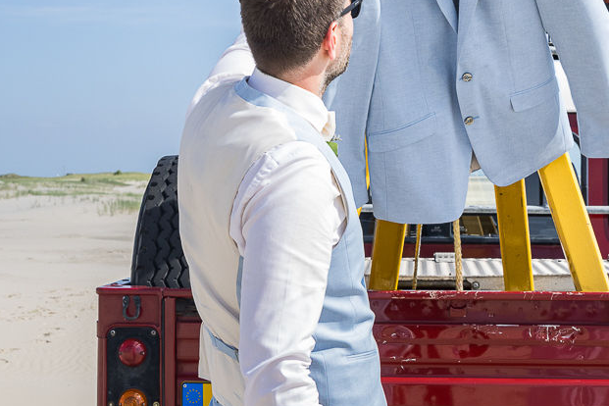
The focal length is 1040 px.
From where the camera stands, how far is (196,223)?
6.60ft

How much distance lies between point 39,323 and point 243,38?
10550mm

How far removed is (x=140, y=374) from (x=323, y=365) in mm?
1349

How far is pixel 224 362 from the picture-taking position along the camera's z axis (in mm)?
2030

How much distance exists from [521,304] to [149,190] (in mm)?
1454

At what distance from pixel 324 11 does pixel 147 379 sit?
1609 millimetres

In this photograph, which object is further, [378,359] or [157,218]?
[157,218]

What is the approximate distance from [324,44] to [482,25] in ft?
5.54

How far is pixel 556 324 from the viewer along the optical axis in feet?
9.82

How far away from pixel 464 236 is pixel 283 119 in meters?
3.85

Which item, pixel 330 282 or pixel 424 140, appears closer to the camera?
pixel 330 282

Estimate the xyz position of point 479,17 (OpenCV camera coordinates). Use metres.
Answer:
(0.60, -0.64, 3.53)

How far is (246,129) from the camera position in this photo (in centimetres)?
190

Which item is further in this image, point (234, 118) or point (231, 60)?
point (231, 60)

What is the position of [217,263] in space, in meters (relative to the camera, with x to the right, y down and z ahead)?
(-0.17, 0.11, 1.99)

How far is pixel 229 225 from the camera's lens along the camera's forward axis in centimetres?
192

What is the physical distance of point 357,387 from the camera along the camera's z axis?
6.55 ft

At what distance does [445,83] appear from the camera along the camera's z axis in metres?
3.56

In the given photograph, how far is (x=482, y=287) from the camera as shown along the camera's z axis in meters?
4.22

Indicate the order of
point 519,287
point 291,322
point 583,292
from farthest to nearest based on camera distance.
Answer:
point 519,287 > point 583,292 > point 291,322

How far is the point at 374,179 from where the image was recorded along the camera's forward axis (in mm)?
3577

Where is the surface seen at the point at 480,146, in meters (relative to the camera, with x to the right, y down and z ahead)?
(0.60, -0.19, 3.55)

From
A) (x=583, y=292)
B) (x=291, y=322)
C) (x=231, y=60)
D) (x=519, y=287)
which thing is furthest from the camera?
(x=519, y=287)
